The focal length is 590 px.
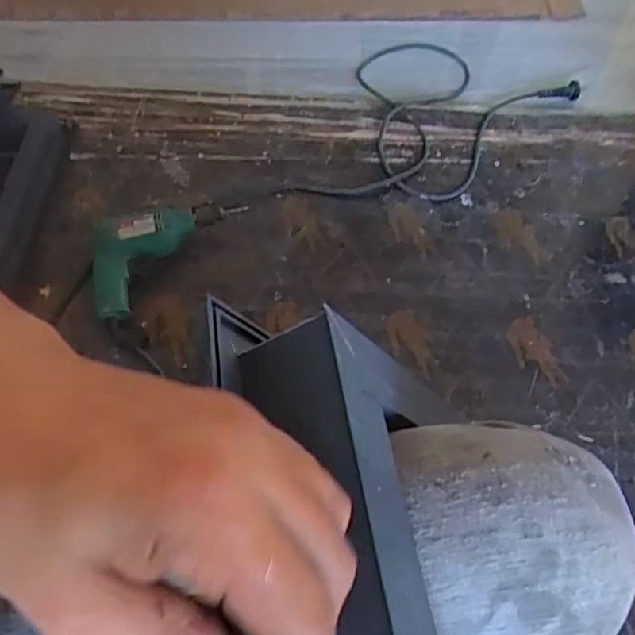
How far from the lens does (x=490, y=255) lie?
871mm

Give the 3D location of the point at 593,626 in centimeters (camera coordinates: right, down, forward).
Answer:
(10.1, 11.4, 21.7)

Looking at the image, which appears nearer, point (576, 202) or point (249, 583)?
point (249, 583)

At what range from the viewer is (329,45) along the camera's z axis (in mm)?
1118

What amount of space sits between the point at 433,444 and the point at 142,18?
1256 mm

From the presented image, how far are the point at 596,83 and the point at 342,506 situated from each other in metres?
1.09

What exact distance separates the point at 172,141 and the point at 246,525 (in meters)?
0.96

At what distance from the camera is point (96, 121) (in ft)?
3.39

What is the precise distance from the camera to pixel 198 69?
3.679 ft

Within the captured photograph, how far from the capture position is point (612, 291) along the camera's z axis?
844 mm

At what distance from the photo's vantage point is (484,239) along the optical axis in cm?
88.7

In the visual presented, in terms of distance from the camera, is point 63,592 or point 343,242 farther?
point 343,242

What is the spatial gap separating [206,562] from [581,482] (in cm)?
16.3

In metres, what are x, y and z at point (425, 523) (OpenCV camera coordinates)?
(0.041, 0.079, 0.226)

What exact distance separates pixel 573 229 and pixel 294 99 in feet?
1.69

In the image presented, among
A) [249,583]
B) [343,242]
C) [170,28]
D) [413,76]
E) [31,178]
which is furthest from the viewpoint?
[170,28]

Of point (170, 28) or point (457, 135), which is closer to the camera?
point (457, 135)

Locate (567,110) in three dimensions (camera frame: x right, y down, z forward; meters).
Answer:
(0.429, -0.356, 1.016)

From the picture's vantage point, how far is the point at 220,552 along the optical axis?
0.14 m

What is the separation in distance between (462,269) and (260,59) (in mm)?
590

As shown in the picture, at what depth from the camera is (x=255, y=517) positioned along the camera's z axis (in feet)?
0.49

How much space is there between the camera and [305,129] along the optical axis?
1006mm

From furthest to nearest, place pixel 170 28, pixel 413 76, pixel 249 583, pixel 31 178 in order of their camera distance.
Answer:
pixel 170 28
pixel 413 76
pixel 31 178
pixel 249 583
